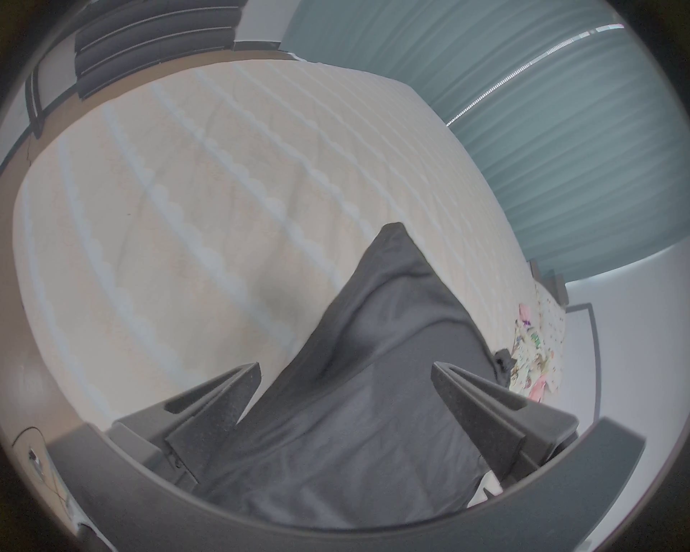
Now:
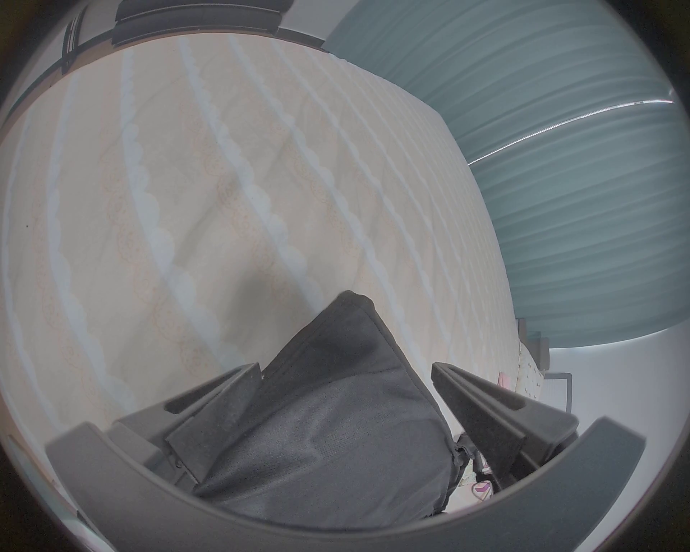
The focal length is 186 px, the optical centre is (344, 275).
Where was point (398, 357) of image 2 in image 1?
[429, 268]
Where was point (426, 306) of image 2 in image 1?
[438, 237]
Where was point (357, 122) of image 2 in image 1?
[353, 115]
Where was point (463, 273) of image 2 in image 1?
[462, 214]
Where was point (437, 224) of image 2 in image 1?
[431, 179]
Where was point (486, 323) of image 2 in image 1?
[494, 256]
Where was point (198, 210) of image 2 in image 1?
[287, 186]
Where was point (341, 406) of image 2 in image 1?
[403, 298]
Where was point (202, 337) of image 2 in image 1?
[312, 258]
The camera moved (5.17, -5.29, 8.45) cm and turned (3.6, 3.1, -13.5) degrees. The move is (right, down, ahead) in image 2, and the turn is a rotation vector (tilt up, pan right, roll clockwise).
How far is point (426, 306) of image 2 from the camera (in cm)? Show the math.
Same point in image 1: (438, 237)
Lens distortion: too large to triangulate
Depth ~ 24.9 cm
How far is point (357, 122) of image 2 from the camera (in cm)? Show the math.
Same point in image 1: (353, 115)
Lens distortion: too large to triangulate
Depth ~ 23.9 cm
